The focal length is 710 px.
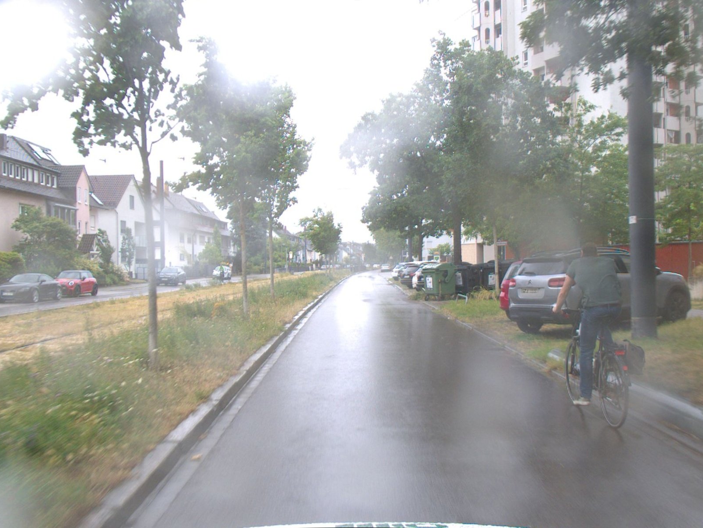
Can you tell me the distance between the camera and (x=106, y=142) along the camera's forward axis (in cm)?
890

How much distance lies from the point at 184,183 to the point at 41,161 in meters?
49.8

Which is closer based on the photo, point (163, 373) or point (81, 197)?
point (163, 373)

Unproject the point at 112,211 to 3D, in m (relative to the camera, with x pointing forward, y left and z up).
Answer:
(72.87, 24.52, 5.11)

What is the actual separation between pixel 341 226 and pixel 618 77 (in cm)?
5428

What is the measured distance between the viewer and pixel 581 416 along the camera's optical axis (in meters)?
6.61

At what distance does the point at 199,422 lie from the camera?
6623 mm

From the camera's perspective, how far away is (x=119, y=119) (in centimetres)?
823

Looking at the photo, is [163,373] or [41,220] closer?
[163,373]

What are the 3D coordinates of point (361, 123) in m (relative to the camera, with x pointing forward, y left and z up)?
(31.95, -0.47, 6.03)

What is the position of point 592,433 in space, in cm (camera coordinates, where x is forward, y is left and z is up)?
(646, -219, -147)

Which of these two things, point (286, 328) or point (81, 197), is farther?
point (81, 197)

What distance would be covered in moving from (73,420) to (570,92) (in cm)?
769

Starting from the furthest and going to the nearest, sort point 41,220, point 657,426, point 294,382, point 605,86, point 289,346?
point 41,220
point 289,346
point 605,86
point 294,382
point 657,426

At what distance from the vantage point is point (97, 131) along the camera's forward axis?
8.23 metres

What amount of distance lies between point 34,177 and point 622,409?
55635mm

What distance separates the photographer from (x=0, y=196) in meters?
48.9

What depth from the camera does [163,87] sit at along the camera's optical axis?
28.3 feet

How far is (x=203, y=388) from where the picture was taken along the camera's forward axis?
7.89m

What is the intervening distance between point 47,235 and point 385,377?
4737cm

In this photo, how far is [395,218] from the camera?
56559 mm

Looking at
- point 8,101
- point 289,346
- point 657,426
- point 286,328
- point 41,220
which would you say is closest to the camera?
point 657,426

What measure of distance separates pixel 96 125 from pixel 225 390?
3.26 metres
